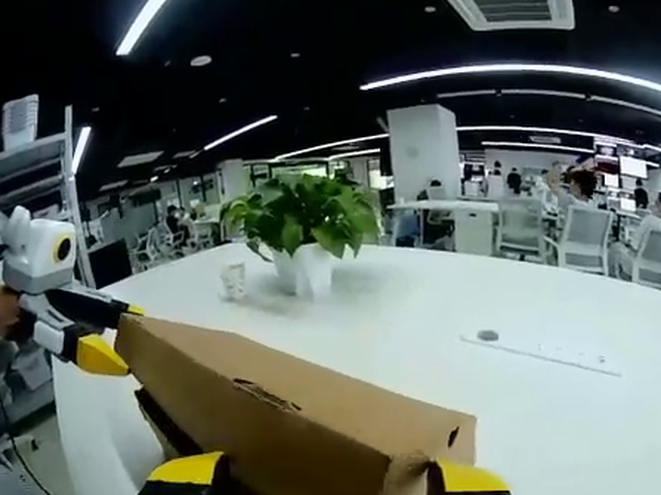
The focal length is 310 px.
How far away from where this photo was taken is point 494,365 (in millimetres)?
384

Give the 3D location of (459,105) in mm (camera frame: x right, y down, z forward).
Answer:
(2470, -2926, 5383)

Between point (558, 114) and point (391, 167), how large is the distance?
374.7cm

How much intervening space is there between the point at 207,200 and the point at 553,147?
731.3 cm

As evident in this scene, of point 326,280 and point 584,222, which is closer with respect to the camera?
point 326,280

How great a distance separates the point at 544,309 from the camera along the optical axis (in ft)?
1.782

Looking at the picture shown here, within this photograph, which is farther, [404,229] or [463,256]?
[404,229]

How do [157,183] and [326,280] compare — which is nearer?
[326,280]

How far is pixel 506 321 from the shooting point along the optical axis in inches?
20.18

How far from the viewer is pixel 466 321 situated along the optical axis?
532 mm

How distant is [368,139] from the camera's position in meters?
6.000

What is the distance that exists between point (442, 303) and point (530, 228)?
108.34 inches

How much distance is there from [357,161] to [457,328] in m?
5.859

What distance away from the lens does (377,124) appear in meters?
5.916

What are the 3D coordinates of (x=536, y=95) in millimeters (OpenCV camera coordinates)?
(3508, -2918, 4174)

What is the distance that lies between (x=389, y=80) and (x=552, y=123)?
362.5 centimetres

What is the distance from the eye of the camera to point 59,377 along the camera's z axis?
0.443m

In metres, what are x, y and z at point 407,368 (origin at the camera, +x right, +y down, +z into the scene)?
(0.111, 0.169, 0.410)

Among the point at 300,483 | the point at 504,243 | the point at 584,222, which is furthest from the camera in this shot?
the point at 504,243

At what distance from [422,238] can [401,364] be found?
3936mm

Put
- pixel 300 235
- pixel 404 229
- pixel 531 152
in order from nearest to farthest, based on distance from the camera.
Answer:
pixel 300 235 < pixel 404 229 < pixel 531 152

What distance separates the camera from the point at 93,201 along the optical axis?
513.7 cm

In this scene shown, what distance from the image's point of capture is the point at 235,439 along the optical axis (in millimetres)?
102
